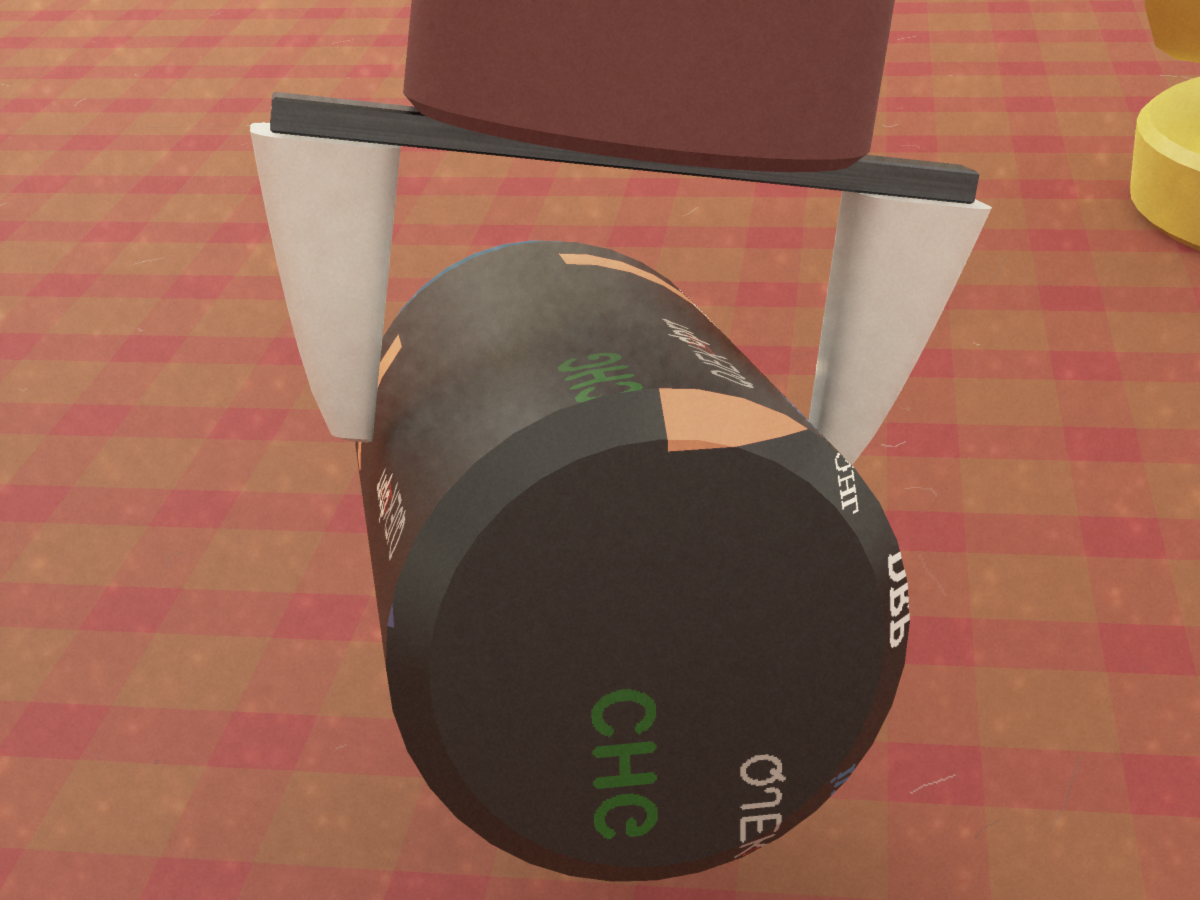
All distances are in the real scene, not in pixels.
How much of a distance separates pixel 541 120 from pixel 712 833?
4.47 inches

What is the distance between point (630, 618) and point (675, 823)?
3.5cm

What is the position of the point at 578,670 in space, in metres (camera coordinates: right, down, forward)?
(-0.003, 0.033, 0.272)

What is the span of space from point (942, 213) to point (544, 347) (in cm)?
7.9

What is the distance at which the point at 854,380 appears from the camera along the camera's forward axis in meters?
0.34

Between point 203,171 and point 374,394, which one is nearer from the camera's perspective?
point 374,394

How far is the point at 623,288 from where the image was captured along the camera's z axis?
1.103 ft

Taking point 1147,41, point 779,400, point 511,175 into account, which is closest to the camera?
point 779,400

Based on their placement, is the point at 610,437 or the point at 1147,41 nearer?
the point at 610,437

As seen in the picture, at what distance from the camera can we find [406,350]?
347 millimetres

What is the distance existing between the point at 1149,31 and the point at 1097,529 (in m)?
0.48

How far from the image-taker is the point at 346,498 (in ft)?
1.74

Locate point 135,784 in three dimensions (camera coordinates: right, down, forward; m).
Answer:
(-0.106, 0.077, 0.419)

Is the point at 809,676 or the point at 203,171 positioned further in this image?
the point at 203,171

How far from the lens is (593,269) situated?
35.0cm

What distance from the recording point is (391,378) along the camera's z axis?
1.132 feet

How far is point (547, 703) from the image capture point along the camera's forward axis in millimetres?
273

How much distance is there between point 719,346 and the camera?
1.019ft

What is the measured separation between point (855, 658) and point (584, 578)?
0.147 ft

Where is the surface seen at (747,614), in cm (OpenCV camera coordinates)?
(2.2, 2.5, 27.4)

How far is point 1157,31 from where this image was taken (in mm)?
656

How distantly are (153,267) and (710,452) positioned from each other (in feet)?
1.53

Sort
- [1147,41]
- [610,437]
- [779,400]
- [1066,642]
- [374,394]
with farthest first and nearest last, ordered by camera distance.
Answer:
[1147,41], [1066,642], [374,394], [779,400], [610,437]
